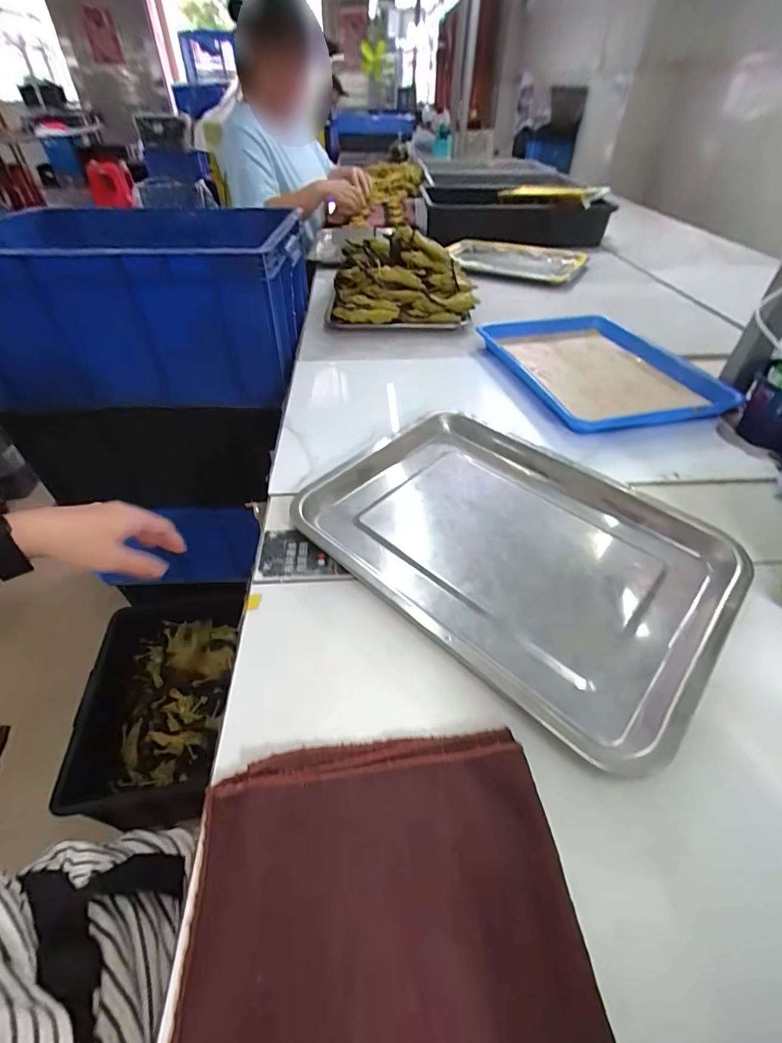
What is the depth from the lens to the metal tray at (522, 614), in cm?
40.7
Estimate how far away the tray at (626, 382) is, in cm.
66.7
